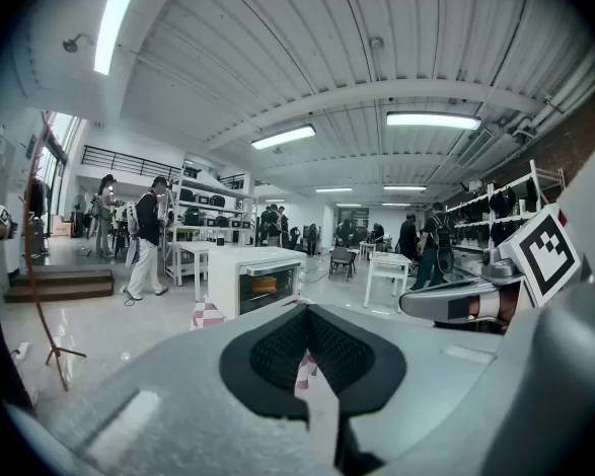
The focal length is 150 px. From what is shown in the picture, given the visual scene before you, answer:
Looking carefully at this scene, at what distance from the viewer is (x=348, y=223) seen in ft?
12.756

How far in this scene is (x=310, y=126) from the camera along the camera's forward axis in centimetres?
178.8

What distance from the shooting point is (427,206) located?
431.0cm

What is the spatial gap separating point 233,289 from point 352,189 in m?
5.025

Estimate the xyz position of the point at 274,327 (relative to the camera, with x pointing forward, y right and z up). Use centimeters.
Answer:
(7.4, -1.2, -4.7)

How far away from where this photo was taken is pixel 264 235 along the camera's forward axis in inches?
138.64

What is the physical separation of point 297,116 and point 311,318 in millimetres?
2724

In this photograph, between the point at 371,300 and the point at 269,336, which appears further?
the point at 371,300

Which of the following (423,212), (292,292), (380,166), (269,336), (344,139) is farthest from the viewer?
(423,212)

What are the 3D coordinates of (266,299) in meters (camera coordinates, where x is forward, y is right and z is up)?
(0.669, -0.143, -0.280)

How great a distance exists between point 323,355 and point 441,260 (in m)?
2.649

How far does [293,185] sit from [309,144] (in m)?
2.048

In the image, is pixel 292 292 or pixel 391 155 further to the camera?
pixel 391 155

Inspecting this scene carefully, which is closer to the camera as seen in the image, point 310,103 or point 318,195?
point 310,103

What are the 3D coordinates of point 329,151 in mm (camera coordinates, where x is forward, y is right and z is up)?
(3049, 716, 1930)

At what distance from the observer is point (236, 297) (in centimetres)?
51.6

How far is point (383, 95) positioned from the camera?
3.812 ft

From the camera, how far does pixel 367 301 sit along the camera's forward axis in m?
2.105

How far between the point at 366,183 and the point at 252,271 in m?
5.046

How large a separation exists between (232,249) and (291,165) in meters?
3.765

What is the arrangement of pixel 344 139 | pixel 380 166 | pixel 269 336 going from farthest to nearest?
pixel 380 166 → pixel 344 139 → pixel 269 336

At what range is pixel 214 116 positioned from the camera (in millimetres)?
1919

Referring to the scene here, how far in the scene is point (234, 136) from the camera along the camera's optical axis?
2296 mm
